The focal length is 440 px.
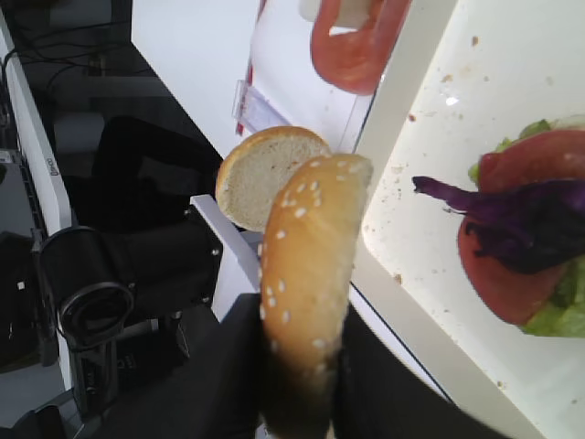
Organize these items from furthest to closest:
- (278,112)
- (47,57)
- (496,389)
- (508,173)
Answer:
1. (47,57)
2. (278,112)
3. (496,389)
4. (508,173)

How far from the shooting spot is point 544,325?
18.6 centimetres

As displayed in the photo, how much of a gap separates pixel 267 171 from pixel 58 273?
0.243 meters

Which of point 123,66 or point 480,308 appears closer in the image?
point 480,308

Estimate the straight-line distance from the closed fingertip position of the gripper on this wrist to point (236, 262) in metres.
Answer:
0.335

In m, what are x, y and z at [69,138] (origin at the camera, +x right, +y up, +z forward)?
(-1.629, 0.484, 3.241)

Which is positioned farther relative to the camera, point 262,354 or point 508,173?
point 508,173

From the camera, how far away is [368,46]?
0.839 ft

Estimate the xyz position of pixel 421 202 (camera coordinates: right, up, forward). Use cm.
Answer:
(7.6, 0.2, 26.9)

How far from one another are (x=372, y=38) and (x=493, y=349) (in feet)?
0.600

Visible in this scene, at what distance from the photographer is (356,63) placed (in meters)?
0.265

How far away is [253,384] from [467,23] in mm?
221

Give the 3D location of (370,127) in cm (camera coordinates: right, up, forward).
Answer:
(4.5, 4.7, 26.8)

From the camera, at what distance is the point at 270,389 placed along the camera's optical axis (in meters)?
0.075

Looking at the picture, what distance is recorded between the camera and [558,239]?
16.8 centimetres

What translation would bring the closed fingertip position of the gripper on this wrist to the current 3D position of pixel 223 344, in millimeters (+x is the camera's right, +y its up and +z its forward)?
(-13, 7, -36)

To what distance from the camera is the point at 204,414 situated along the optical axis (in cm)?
6.5

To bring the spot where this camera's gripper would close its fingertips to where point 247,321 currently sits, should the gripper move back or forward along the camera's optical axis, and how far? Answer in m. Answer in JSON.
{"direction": "back", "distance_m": 0.026}

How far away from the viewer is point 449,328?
0.267 m

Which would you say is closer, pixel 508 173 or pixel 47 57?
pixel 508 173

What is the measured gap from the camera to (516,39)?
21.1 cm

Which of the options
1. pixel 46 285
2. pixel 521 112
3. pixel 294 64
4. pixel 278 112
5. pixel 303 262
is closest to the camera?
pixel 303 262

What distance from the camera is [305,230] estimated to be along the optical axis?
82mm

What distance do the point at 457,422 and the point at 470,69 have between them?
0.209 meters

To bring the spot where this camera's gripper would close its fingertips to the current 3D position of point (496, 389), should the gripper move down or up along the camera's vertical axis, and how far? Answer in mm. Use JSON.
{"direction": "down", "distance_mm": 67}

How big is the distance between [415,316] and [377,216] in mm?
70

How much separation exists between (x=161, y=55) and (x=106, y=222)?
1269mm
